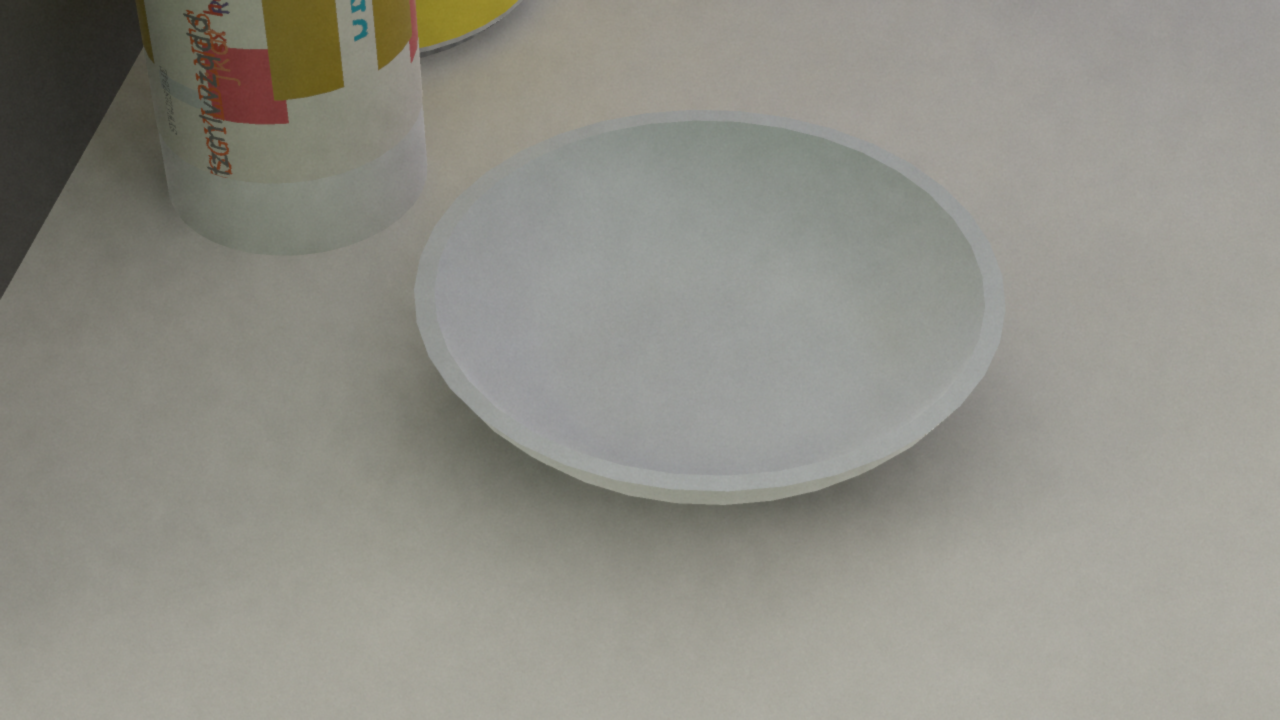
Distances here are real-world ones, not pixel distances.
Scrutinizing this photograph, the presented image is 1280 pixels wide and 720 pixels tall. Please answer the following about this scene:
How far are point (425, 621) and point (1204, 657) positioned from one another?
107mm

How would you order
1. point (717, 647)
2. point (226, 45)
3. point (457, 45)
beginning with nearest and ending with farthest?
1. point (717, 647)
2. point (226, 45)
3. point (457, 45)

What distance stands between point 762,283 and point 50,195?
0.398 ft

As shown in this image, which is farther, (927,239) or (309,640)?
(927,239)

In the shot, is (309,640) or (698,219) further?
(698,219)

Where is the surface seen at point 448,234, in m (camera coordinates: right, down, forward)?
(-0.029, -0.019, 0.354)

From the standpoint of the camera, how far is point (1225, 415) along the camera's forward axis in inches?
13.89

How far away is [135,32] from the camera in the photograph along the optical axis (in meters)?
0.421

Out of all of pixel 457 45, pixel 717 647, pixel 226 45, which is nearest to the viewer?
pixel 717 647

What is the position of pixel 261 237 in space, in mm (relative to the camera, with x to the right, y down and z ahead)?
(-62, -20, 379)

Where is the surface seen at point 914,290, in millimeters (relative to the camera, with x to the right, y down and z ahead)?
(43, -11, 359)

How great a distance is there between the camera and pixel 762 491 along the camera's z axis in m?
0.314

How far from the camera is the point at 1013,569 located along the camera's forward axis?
32.9 centimetres

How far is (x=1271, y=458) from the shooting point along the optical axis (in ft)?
1.134

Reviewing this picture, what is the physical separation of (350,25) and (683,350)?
0.072m

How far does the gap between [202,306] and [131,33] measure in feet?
0.239

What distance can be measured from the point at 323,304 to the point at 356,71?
1.49 inches

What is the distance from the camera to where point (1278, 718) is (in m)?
0.309

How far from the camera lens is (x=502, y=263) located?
1.187 ft

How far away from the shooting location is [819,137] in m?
0.372

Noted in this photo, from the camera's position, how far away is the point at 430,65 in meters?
0.422

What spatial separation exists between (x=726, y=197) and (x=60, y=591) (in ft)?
0.404
